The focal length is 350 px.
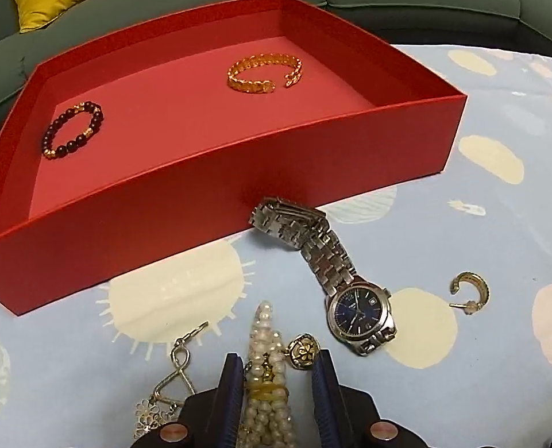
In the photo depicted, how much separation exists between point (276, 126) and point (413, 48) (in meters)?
0.20

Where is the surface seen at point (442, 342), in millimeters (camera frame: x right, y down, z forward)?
(64, 44, 121)

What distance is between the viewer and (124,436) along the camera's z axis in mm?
104

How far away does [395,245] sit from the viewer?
0.498 ft

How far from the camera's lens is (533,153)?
0.20 m

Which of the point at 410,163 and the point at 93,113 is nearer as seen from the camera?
the point at 410,163

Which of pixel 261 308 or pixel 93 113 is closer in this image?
pixel 261 308

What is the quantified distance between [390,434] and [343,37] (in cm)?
24.6

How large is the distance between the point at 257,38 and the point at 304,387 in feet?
1.05

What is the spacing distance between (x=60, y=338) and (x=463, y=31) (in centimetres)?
112.9

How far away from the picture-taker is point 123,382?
0.387ft

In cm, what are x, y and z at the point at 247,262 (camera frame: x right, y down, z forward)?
(-1.2, 1.6, 15.0)

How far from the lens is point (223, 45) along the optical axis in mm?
314

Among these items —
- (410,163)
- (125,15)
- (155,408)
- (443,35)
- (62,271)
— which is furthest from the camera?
(443,35)

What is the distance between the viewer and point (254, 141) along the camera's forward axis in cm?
12.7

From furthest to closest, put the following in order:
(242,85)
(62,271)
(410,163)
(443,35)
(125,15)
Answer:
(443,35) > (125,15) > (242,85) > (410,163) > (62,271)

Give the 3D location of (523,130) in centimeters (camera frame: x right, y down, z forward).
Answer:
(18.4, -7.8, 21.5)

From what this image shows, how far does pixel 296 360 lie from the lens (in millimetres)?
120

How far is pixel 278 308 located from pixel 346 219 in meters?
0.05

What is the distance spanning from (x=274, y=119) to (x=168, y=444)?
0.20 meters

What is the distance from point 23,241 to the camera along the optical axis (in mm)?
112

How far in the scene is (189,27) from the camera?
0.29 metres

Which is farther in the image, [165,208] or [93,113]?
[93,113]
